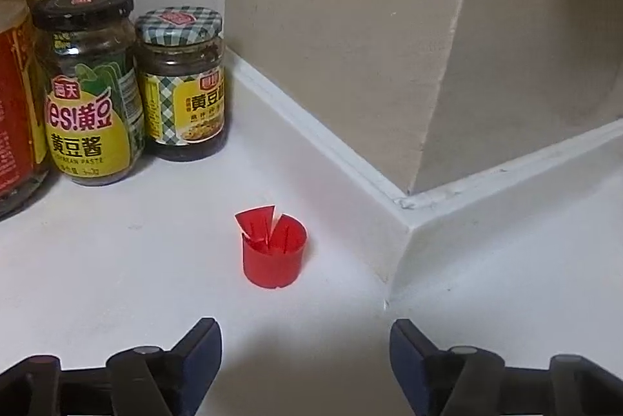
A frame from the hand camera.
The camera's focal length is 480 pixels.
### how wide would u say the small red plastic cap at <273, 250> is
I need it in centimetres. Tell me briefly.
Just about 3.6cm.

### How far is the small red plastic cap at <273, 250> from where the picture was taken? I need it in centimetres. Tell me briefly.
Depth: 26.8cm.

### Checking: how far is the white counter at <75, 294> from the small red plastic cap at <273, 250>? I need it in centimetres. Tell me briefly.
approx 11.4cm

